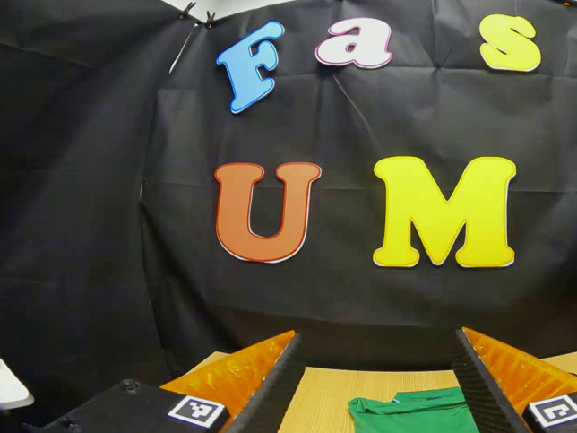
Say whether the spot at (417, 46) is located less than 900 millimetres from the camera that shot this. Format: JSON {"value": true}
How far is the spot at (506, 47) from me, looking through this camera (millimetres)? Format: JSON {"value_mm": 480}
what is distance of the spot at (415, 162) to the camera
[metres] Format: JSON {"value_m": 0.596}
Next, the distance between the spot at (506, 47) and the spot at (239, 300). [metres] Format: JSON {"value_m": 1.089}
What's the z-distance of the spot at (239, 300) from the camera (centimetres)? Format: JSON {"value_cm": 76.5}
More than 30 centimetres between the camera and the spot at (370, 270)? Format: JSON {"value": true}
